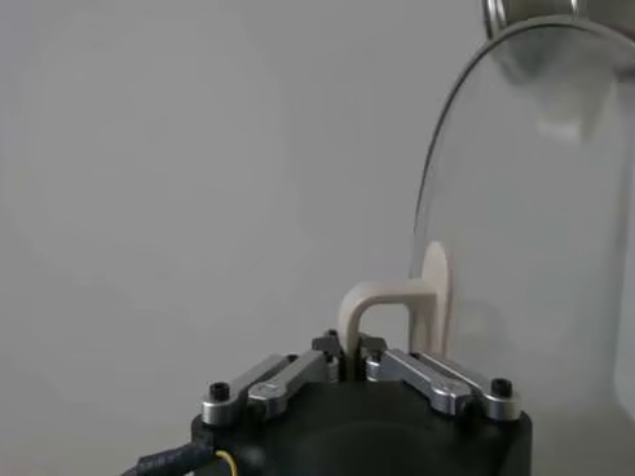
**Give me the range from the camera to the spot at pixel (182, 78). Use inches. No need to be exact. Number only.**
24

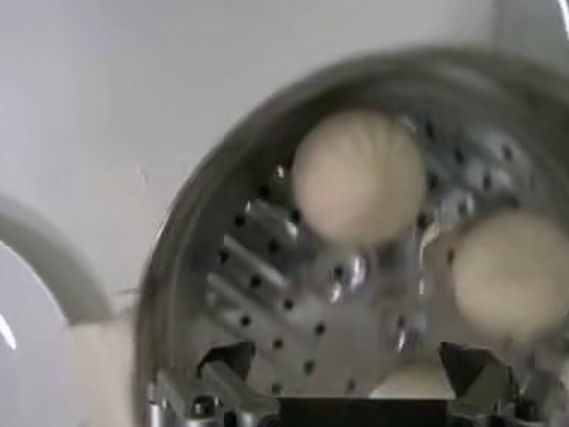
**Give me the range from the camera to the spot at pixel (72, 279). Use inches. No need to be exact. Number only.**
17

